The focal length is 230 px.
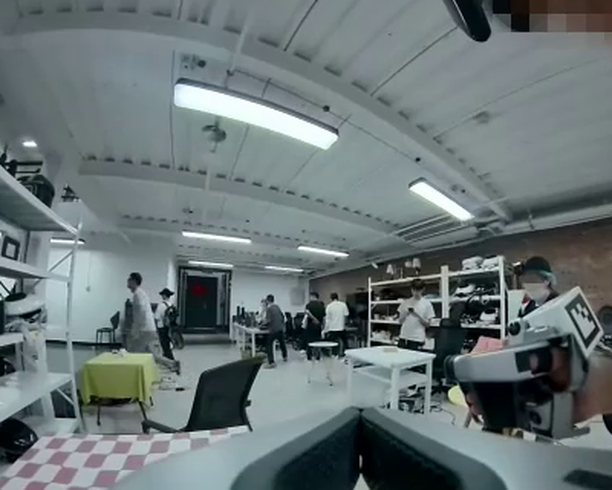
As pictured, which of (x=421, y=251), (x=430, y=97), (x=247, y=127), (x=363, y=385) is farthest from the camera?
(x=421, y=251)

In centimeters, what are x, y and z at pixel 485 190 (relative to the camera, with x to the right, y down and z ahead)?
(227.0, -82.5, 249.8)

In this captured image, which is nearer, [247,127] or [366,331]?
[247,127]

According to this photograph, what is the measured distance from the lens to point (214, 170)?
3010 mm

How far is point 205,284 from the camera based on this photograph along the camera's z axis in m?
5.75

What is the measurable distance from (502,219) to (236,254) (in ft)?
17.91

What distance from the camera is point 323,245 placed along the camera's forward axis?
5.22 m

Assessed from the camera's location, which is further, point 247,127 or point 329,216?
point 329,216

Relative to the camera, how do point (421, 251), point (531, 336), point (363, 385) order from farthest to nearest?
point (421, 251), point (363, 385), point (531, 336)

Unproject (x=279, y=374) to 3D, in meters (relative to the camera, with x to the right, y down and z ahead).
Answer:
(-0.572, 2.365, 3.891)

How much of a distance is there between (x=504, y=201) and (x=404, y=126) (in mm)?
2292

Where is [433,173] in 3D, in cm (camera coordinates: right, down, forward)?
(152.7, -94.5, 261.1)

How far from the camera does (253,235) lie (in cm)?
519.9

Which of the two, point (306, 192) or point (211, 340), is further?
point (211, 340)

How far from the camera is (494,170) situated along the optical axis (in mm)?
2245

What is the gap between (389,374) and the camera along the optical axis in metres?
1.93

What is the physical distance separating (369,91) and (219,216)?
137.07 inches

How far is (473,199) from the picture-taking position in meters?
2.96

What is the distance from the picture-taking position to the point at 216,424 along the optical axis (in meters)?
0.96

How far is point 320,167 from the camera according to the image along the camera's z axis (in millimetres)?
2872

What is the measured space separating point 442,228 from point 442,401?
2839mm

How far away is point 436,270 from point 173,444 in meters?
4.63

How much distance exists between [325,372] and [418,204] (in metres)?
3.48
